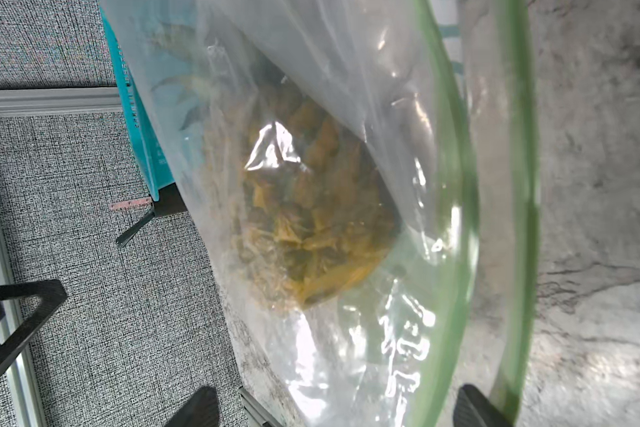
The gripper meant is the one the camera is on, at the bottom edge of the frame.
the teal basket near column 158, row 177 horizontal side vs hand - left
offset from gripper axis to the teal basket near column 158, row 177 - left by 240 mm / down by 58 mm
